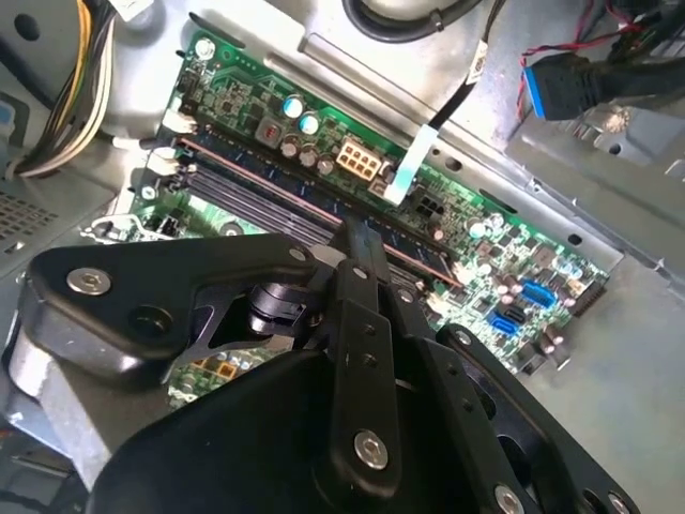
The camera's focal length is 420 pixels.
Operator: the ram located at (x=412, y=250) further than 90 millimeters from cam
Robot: yes
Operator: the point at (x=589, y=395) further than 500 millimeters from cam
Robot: no
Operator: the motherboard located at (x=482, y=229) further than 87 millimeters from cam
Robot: yes
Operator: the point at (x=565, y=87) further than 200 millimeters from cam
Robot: no
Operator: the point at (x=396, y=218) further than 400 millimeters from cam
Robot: no
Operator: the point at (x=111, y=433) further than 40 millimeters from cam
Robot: yes
